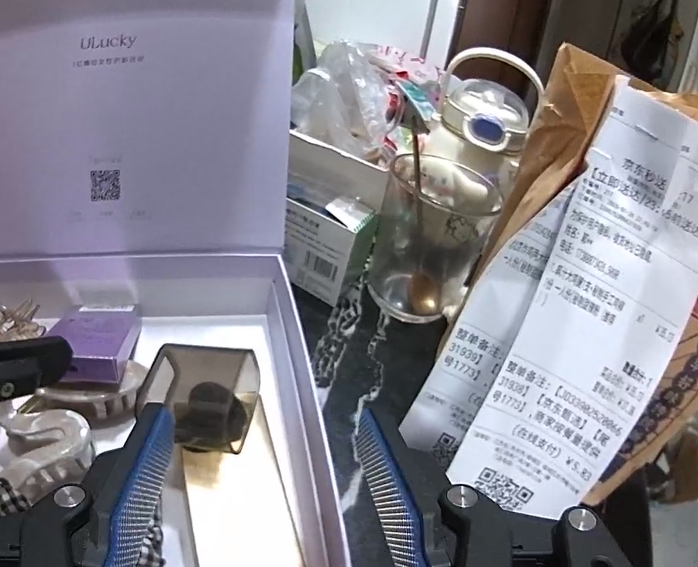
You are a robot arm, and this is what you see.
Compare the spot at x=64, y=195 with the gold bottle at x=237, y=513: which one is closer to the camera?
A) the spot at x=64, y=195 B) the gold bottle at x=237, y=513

B

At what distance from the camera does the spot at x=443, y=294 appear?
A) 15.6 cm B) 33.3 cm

B

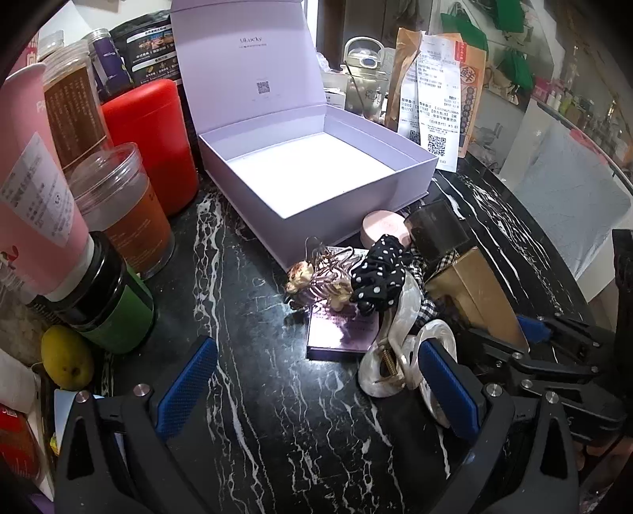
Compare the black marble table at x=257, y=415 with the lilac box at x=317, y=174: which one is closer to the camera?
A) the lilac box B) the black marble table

B

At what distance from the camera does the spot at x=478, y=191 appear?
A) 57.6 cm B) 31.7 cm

B

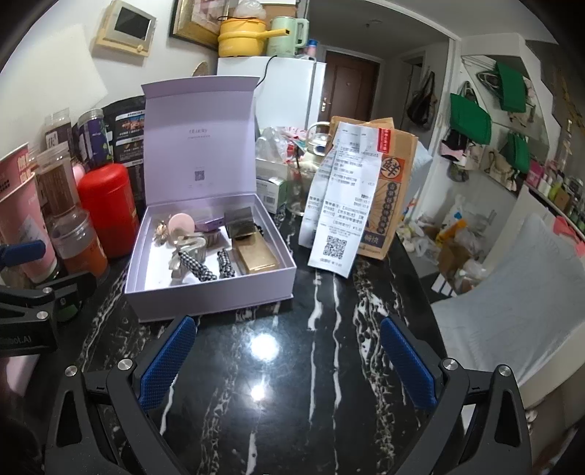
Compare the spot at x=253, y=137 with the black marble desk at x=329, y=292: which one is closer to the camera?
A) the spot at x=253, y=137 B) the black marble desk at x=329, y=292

B

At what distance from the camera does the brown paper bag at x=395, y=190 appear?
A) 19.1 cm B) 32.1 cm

B

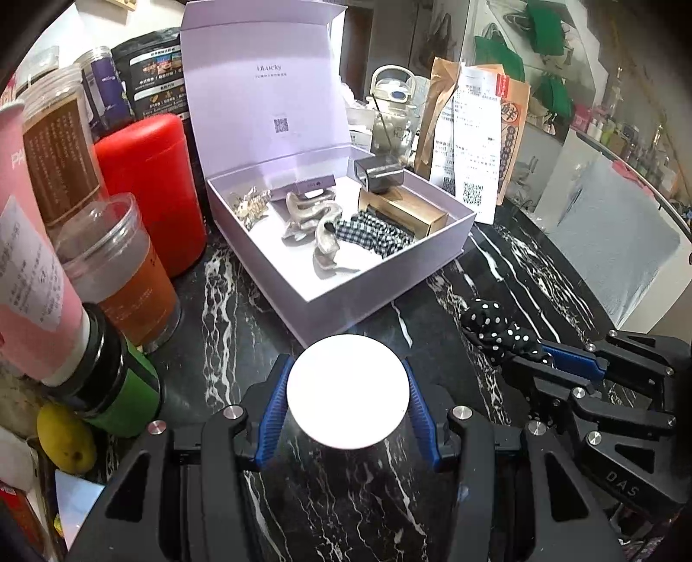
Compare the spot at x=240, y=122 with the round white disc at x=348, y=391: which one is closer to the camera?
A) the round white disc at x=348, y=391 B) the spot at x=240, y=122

A

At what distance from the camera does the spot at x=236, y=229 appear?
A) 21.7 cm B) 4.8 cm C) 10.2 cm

A

